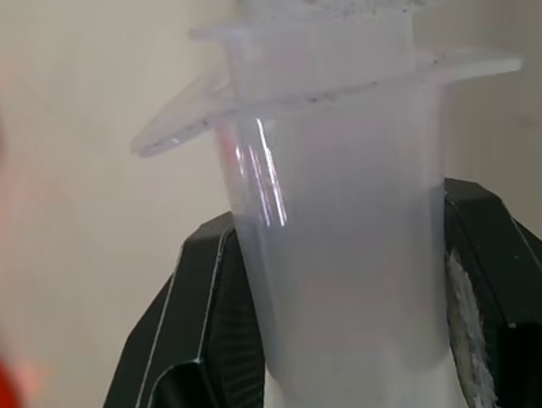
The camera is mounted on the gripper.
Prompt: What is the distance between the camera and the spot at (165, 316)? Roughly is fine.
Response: Maybe 7 centimetres.

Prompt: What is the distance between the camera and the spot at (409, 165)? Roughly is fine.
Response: Maybe 7 centimetres.

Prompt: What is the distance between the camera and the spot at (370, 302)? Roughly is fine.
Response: Maybe 8 centimetres.

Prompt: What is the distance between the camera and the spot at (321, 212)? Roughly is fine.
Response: Maybe 7 centimetres.

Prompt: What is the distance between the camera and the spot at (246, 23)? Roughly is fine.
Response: Maybe 7 centimetres.

